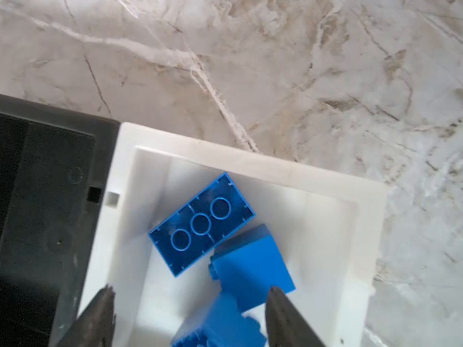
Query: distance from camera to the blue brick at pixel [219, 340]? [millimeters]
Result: approximately 135 mm
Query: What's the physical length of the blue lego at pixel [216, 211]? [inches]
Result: approximately 2.4 in
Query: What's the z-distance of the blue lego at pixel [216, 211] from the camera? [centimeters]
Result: approximately 17.5 cm
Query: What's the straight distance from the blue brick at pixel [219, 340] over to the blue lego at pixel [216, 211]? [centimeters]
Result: approximately 6.4 cm
